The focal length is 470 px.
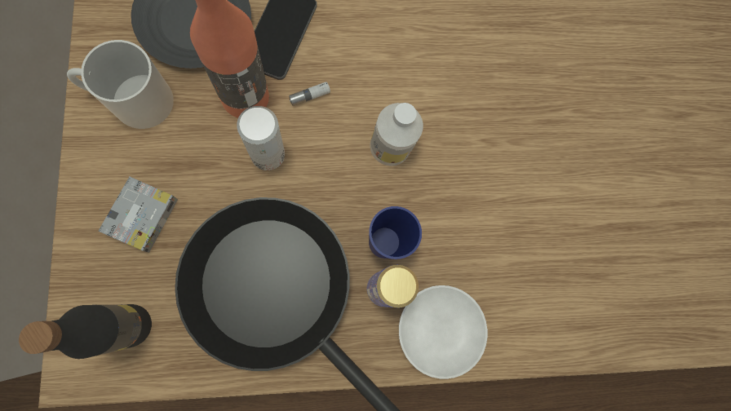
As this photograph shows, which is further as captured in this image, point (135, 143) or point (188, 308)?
point (135, 143)

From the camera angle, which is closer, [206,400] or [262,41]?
[262,41]

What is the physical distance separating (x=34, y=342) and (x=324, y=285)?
36.2 cm

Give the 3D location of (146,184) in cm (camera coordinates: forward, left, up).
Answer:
(69.1, 31.9, 3.0)

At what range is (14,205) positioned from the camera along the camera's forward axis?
1.05m

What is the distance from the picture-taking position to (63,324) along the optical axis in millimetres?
481

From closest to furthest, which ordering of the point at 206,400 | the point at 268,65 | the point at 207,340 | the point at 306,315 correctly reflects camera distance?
the point at 207,340, the point at 306,315, the point at 268,65, the point at 206,400

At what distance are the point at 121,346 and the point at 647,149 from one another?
2.832 feet

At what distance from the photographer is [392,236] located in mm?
735

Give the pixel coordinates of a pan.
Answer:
(268,289)

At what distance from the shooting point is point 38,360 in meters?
1.13

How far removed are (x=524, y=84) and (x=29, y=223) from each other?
1124 mm

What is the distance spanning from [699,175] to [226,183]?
789 millimetres

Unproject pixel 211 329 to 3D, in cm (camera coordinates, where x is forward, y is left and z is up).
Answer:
(67.3, 21.8, -17.5)

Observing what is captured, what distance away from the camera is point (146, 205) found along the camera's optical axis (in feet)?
2.25

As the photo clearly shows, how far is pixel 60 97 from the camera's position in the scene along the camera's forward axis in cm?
125.6

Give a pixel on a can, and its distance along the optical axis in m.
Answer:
[393, 287], 0.590 m

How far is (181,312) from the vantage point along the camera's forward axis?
644 millimetres

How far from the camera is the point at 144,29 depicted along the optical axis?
752mm

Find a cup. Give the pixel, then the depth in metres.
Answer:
(394,233), 0.736 metres

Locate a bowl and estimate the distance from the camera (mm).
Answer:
[443,332], 713 mm
